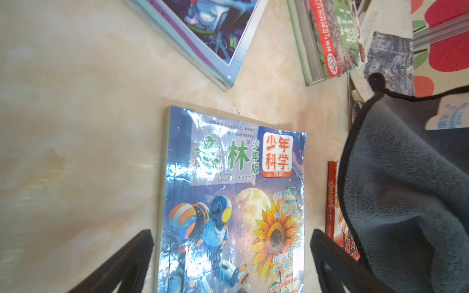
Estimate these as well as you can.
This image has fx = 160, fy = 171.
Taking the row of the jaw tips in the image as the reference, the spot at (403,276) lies below it.
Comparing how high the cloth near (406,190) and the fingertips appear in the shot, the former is higher.
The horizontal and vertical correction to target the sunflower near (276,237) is 5.5 cm to the right and 9.8 cm down.
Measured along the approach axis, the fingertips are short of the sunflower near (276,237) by 6.8 cm.
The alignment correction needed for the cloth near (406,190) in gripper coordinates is 16.9 cm to the right and 2.1 cm down.
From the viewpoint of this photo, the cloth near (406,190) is 15.8 cm away.
